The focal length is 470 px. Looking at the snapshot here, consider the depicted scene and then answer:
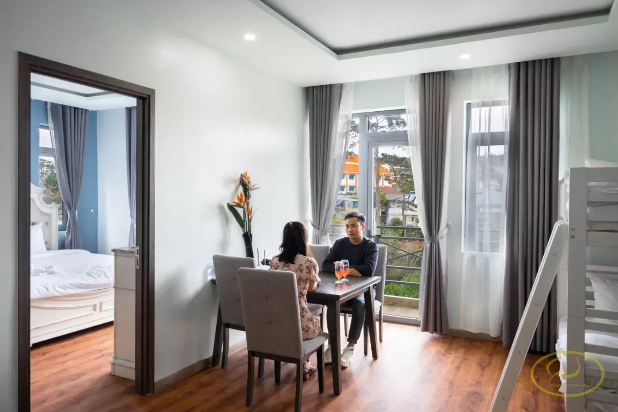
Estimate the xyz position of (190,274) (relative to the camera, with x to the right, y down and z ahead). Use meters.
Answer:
(-0.89, 0.52, 3.52)

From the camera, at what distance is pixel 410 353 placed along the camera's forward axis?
3.95m

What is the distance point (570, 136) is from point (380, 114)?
1.85 m

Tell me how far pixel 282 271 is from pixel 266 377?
3.66 feet

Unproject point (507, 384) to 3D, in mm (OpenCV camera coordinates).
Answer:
(970, 874, 2273)

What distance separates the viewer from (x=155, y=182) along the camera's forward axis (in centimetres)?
318

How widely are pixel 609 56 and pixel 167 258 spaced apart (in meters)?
3.89

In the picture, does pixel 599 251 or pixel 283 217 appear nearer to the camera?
pixel 599 251

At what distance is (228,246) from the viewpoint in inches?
155

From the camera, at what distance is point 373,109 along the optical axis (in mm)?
4945

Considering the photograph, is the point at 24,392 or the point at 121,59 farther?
the point at 121,59

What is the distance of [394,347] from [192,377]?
174 cm

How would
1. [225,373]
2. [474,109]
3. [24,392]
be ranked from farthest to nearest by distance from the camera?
[474,109], [225,373], [24,392]

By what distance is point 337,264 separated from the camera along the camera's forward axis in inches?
133

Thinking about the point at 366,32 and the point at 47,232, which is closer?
the point at 366,32

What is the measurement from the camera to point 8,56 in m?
2.30

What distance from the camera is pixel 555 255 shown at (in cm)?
221

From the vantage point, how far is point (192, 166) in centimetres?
351

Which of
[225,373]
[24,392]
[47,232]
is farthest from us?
[47,232]

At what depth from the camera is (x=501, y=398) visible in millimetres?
2279

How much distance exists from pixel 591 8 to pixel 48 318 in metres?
4.91

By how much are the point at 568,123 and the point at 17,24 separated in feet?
13.2

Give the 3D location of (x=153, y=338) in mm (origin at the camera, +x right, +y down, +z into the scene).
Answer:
(-1060, 901, 3176)
